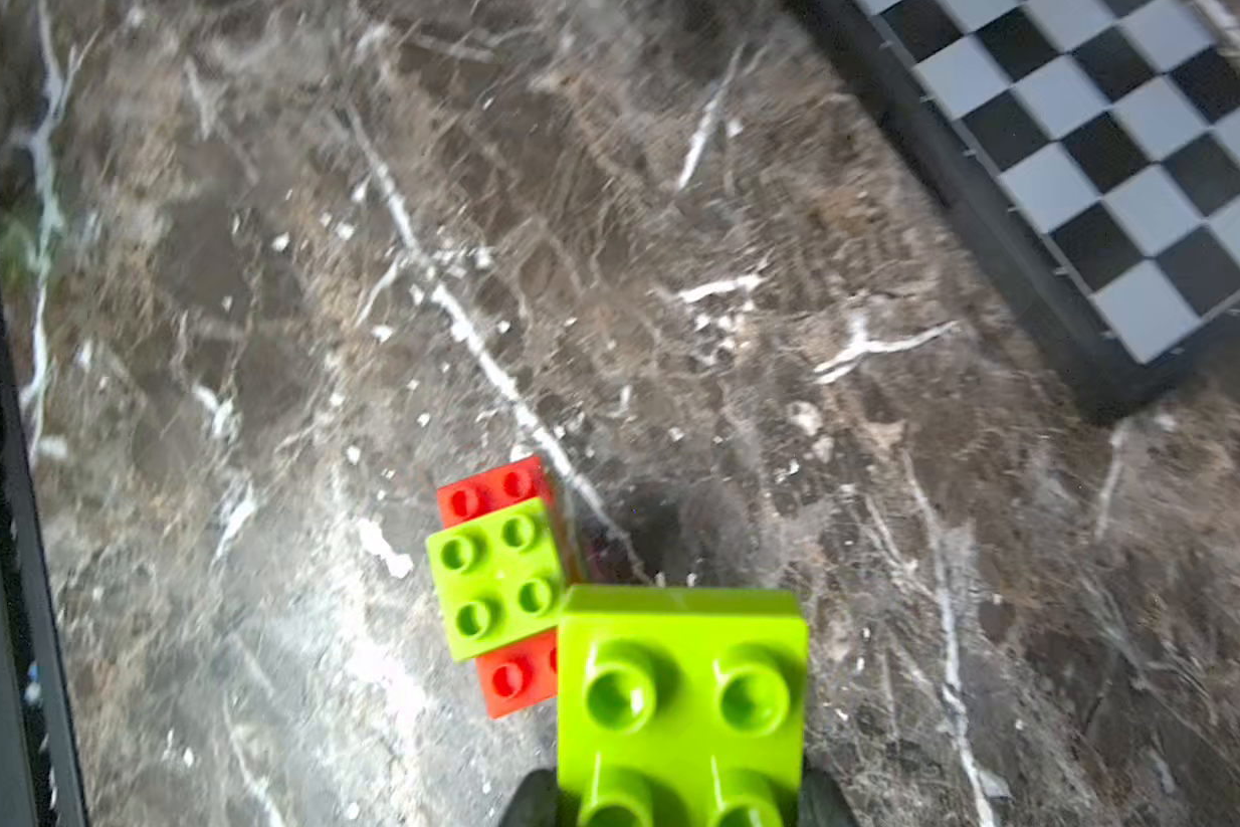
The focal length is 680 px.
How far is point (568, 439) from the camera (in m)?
0.30
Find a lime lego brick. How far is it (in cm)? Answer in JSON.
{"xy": [681, 666], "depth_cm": 8.3}
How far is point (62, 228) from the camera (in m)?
0.33
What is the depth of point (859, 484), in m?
0.30
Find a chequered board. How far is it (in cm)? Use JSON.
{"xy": [1171, 189], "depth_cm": 29.8}
